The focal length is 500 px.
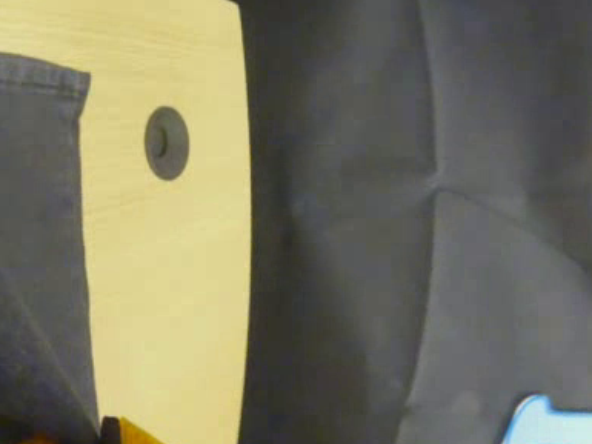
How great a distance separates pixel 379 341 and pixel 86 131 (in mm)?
577

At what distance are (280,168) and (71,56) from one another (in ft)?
1.66

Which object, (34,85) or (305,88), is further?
(305,88)

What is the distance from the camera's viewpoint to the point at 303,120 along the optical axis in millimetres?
762

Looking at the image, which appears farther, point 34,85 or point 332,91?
point 332,91

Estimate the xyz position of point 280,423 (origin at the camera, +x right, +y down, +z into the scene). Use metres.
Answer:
(0.000, 0.376, 0.770)

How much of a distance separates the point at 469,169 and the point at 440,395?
37.3 cm

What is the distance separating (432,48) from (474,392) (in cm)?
58.0

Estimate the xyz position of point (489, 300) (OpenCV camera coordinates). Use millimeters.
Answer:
(300, 126, 692)

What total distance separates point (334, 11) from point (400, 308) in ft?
1.75

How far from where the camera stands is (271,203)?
30.15 inches

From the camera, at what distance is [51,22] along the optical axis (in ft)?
0.83

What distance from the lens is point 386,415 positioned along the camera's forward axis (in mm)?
724

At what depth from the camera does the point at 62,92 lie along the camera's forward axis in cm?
27.0

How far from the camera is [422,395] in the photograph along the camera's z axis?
711 millimetres

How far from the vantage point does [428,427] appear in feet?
2.31

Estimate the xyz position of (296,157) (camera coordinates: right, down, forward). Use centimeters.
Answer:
(0.3, -11.1, 76.1)

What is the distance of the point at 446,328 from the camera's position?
2.320ft

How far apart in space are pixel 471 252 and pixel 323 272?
0.754 feet

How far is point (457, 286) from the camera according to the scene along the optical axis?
706 mm
